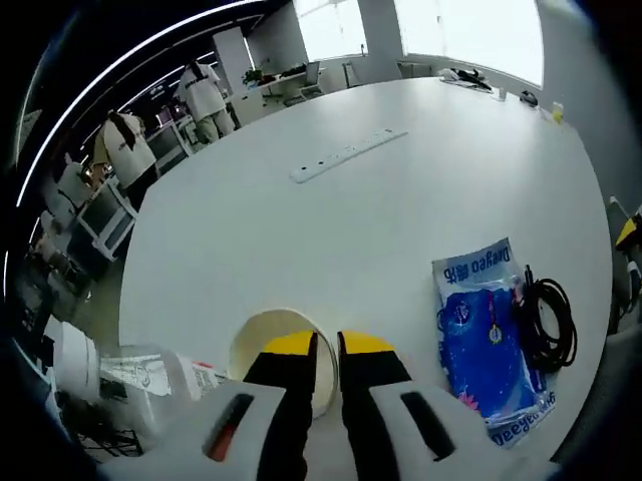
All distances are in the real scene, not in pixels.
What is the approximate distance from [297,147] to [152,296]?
1.412ft

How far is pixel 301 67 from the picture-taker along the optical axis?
2.509 metres

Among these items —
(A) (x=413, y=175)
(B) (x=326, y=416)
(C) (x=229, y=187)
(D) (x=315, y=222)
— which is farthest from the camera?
(C) (x=229, y=187)

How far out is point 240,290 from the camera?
0.780 ft

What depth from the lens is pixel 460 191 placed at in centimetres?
27.1

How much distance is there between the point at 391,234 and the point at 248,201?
0.818ft

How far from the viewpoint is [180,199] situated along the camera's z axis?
44.4cm

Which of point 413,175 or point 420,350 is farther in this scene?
point 413,175

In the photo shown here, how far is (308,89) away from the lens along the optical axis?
2.403 m

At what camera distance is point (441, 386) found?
130 millimetres

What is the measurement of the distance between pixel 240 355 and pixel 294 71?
368.1 centimetres

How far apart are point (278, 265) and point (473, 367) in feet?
0.773

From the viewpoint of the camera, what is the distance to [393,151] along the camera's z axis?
0.371m

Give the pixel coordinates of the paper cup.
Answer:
(263, 336)

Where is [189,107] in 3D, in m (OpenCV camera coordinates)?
(-1.560, -1.480, 1.658)

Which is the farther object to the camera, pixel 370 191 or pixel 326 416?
pixel 370 191

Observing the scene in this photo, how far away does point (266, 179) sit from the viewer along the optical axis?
389 millimetres

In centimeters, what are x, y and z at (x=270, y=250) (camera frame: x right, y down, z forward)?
(-7.5, 1.4, 27.0)
